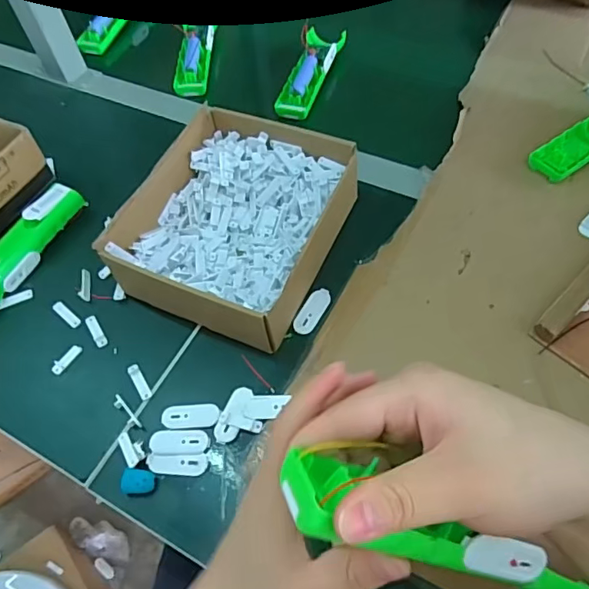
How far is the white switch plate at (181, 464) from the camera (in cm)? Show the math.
Endpoints: (146, 464), (208, 464)
Physical size ≈ 5.1 cm
Apparent size = 208 - 146 = 62 px
Focal length ≈ 520 px
Depth = focal length * physical size / apparent size = 520 * 5.1 / 62 = 42.8 cm
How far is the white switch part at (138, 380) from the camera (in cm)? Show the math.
Endpoints: (131, 365), (148, 399)
Physical size ≈ 3.4 cm
Apparent size = sqrt((148 - 131)^2 + (399 - 365)^2) = 38 px
Depth = focal length * physical size / apparent size = 520 * 3.4 / 38 = 46.5 cm
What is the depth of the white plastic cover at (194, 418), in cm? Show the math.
Endpoints: (160, 419), (219, 415)
Physical size ≈ 5.0 cm
Apparent size = sqrt((219 - 160)^2 + (419 - 415)^2) = 59 px
Depth = focal length * physical size / apparent size = 520 * 5.0 / 59 = 44.1 cm
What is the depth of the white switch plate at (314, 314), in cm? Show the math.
Endpoints: (326, 289), (298, 334)
Physical size ≈ 5.0 cm
Apparent size = sqrt((326 - 298)^2 + (334 - 289)^2) = 53 px
Depth = focal length * physical size / apparent size = 520 * 5.0 / 53 = 49.1 cm
